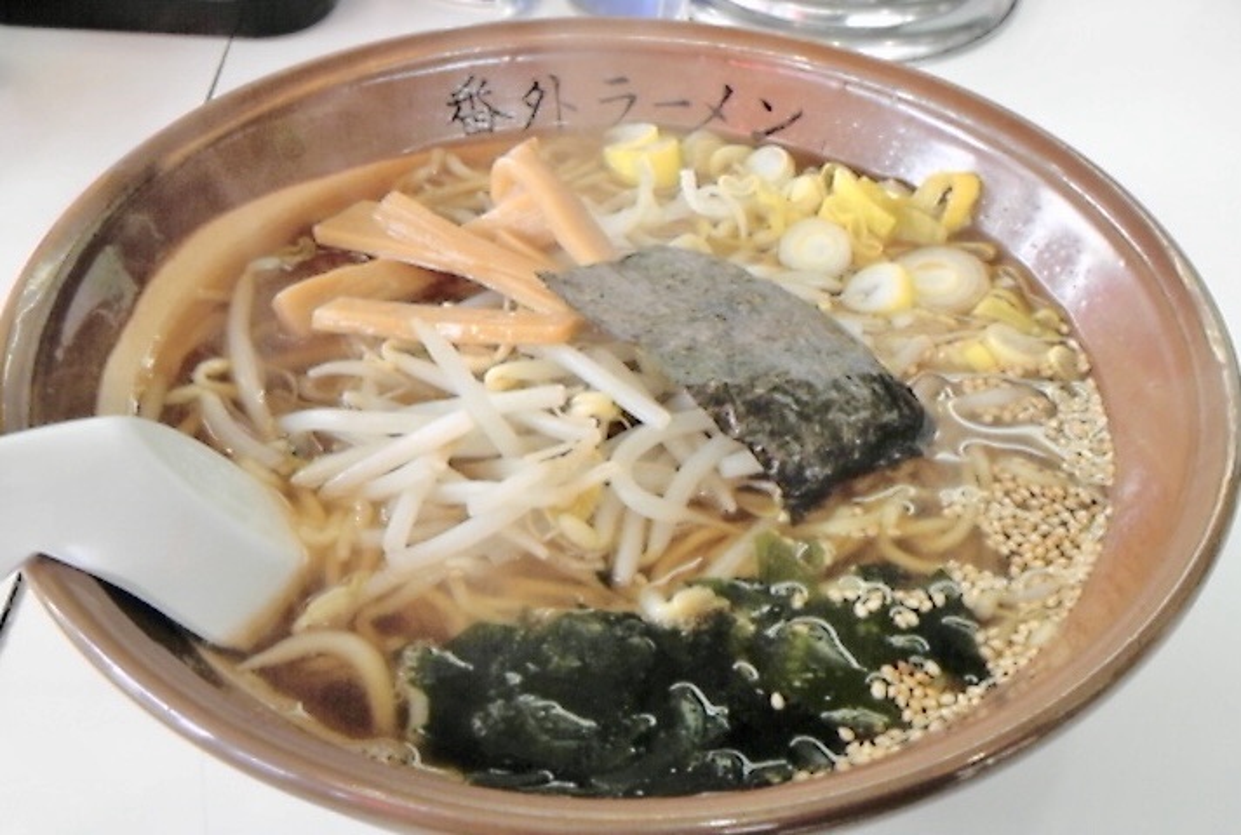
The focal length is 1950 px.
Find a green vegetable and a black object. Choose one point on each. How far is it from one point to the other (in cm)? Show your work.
Green vegetable: pixel (676, 688), depth ~ 31.4 cm
Black object: pixel (756, 366), depth ~ 34.6 cm
Difference in the image plane ~ 5.5 cm
Depth difference = 34.6 - 31.4 = 3.2 cm
Total distance = sqrt(difference in the image plane**2 + depth difference**2) = sqrt(5.5**2 + 3.2**2) = 6.4 cm
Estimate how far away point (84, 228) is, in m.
0.342
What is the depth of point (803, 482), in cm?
34.2
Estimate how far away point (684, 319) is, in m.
0.355
